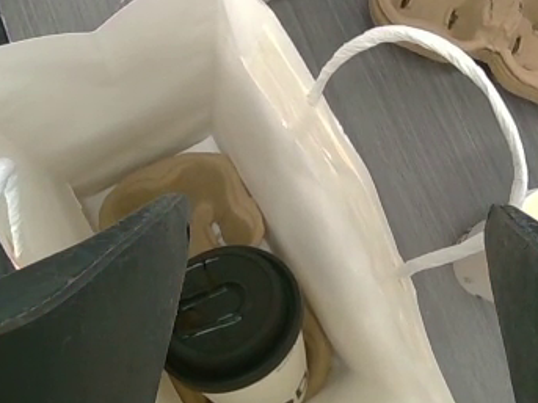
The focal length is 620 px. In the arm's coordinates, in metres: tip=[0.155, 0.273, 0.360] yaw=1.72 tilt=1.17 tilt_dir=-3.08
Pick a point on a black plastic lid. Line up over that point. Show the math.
Black plastic lid: at (237, 328)
Where the gripper would land: (261, 280)
Error right in the picture: about -0.012 m
Error up in the picture: about -0.027 m
Picture right, in the arm's axes = (cos(yaw), sin(yaw)) = (cos(1.72), sin(1.72)) = (-0.149, 0.989)
Picture up, in the arm's axes = (-sin(yaw), cos(yaw)) = (-0.989, -0.149)
Move = error right * picture right + error up * picture up = -0.012 * (-0.149, 0.989) + (-0.027) * (-0.989, -0.149) = (0.028, -0.008) m
Target = tip + move = (0.155, 0.273) + (0.028, -0.008) = (0.183, 0.265) m
Length of the move = sqrt(0.028^2 + (-0.008)^2) = 0.029 m
Lined up to begin with (within 0.02 m)? 0.029 >= 0.02, so no
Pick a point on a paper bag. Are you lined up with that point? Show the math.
Paper bag: at (195, 61)
Where the gripper would land: (261, 280)
Error right in the picture: about -0.043 m
Error up in the picture: about 0.102 m
Picture right, in the arm's axes = (cos(yaw), sin(yaw)) = (cos(1.72), sin(1.72)) = (-0.149, 0.989)
Picture up, in the arm's axes = (-sin(yaw), cos(yaw)) = (-0.989, -0.149)
Move = error right * picture right + error up * picture up = -0.043 * (-0.149, 0.989) + 0.102 * (-0.989, -0.149) = (-0.094, -0.058) m
Target = tip + move = (0.155, 0.273) + (-0.094, -0.058) = (0.061, 0.215) m
Length of the move = sqrt((-0.094)^2 + (-0.058)^2) = 0.110 m
Lined up (within 0.02 m)? 0.110 >= 0.02, so no
